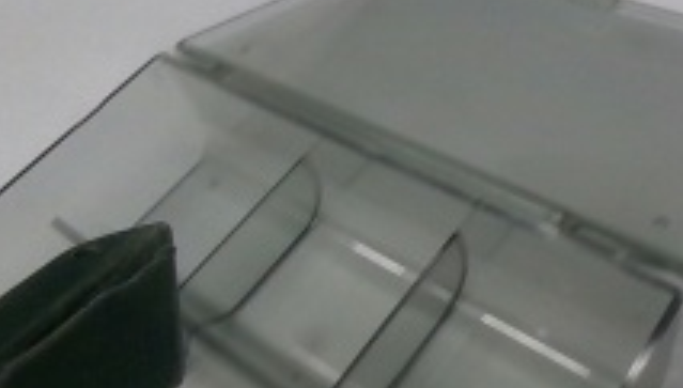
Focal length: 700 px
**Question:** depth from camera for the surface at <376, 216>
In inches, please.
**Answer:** 9.0 in.

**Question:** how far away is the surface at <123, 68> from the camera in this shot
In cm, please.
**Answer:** 32.3 cm.

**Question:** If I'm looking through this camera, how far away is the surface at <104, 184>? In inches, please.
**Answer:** 10.8 in.

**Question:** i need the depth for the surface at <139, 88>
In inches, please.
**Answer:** 11.5 in.

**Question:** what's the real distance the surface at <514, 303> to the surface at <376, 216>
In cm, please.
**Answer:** 5.6 cm.

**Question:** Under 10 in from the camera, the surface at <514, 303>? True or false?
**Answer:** True.

